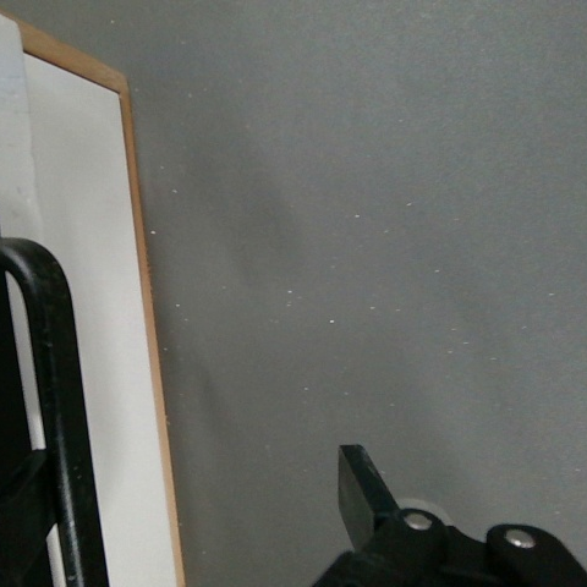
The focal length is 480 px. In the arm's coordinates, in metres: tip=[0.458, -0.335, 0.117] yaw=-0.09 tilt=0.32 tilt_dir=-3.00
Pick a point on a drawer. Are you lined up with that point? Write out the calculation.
Drawer: pixel (82, 245)
Spot straight below the gripper: (281, 368)
Gap right in the image ≈ -0.087 m
Gap up in the image ≈ 0.077 m
Image right, in the arm's axes = (cos(yaw), sin(yaw)) = (cos(-0.09), sin(-0.09)) = (0.996, -0.090)
Image up, in the arm's axes = (-sin(yaw), cos(yaw)) = (0.090, 0.996)
Move = gap right * image right + gap up * image up = -0.087 * (0.996, -0.090) + 0.077 * (0.090, 0.996) = (-0.080, 0.085) m
Target = tip + move = (0.458, -0.335) + (-0.080, 0.085) = (0.378, -0.250) m
Distance to move = sqrt((-0.080)^2 + 0.085^2) = 0.117 m
Lined up (within 0.02 m)? 0.117 >= 0.02, so no
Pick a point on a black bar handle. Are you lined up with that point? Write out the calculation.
Black bar handle: pixel (58, 367)
Spot straight below the gripper: (281, 368)
Gap right in the image ≈ -0.026 m
Gap up in the image ≈ 0.050 m
Image right, in the arm's axes = (cos(yaw), sin(yaw)) = (cos(-0.09), sin(-0.09)) = (0.996, -0.090)
Image up, in the arm's axes = (-sin(yaw), cos(yaw)) = (0.090, 0.996)
Move = gap right * image right + gap up * image up = -0.026 * (0.996, -0.090) + 0.050 * (0.090, 0.996) = (-0.021, 0.052) m
Target = tip + move = (0.458, -0.335) + (-0.021, 0.052) = (0.437, -0.283) m
Distance to move = sqrt((-0.021)^2 + 0.052^2) = 0.056 m
Lined up (within 0.02 m)? 0.056 >= 0.02, so no
